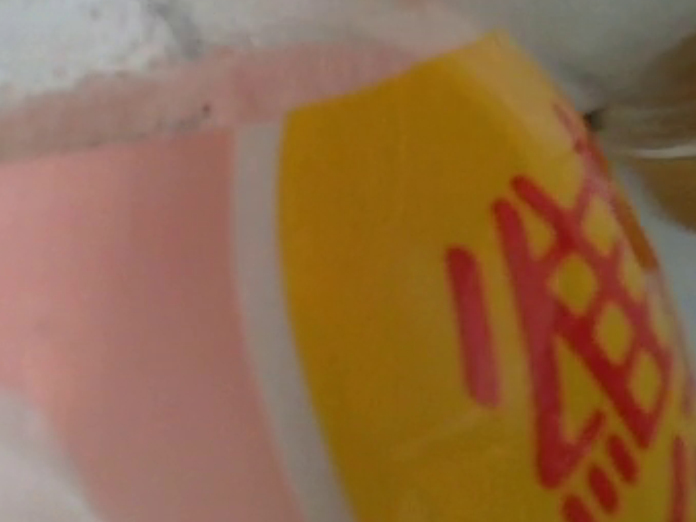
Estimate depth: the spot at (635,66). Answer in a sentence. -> From the lens, the spot at (635,66) is about 0.150 meters away.
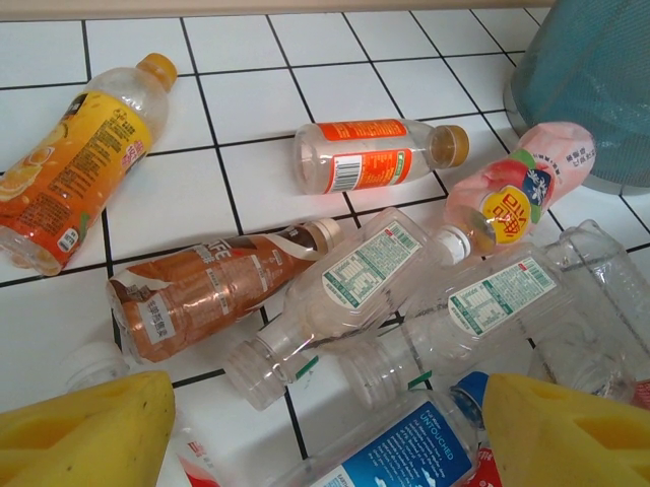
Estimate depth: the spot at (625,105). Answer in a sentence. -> From the lens, the spot at (625,105) is about 0.347 meters away.
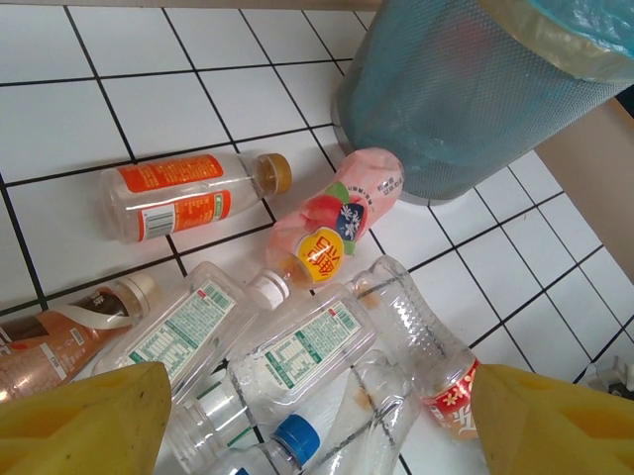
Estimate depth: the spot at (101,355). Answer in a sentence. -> From the lens, the spot at (101,355) is about 0.258 meters away.
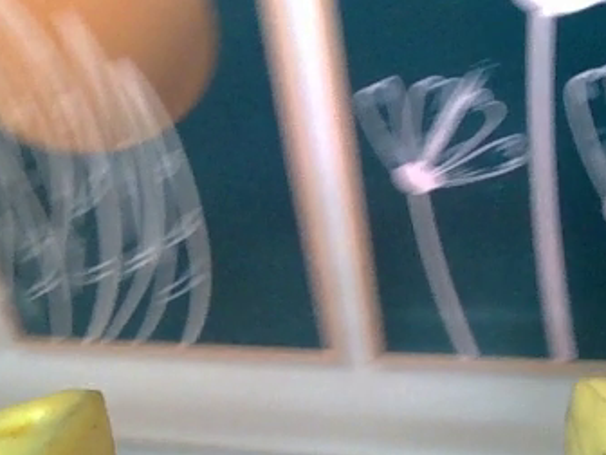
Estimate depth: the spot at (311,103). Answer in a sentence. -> From the lens, the spot at (311,103) is about 0.489 meters away.
